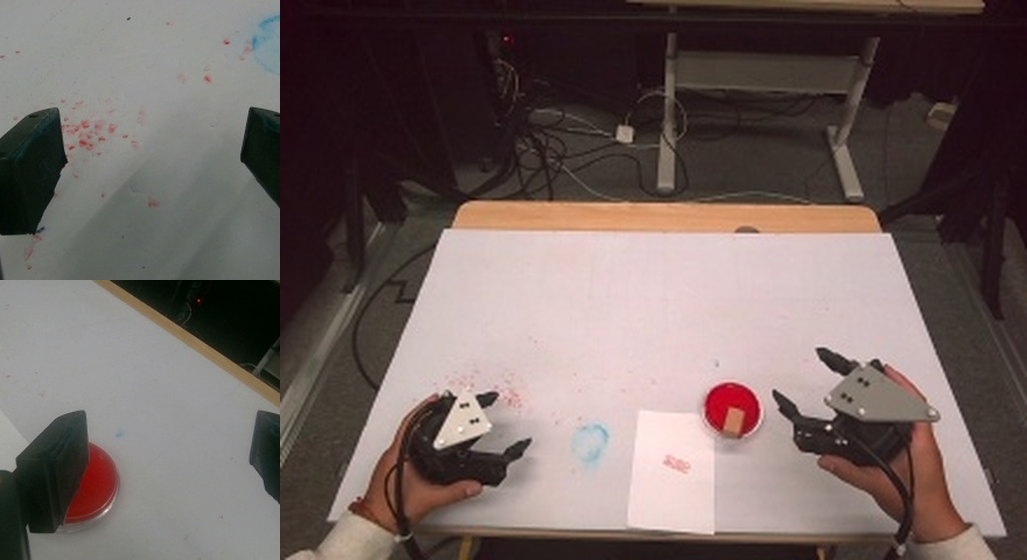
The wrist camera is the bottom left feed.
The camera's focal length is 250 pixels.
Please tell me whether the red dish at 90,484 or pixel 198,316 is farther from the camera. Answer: pixel 198,316
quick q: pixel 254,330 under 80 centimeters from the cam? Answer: no
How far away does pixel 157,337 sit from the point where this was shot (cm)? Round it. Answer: approximately 46 centimeters
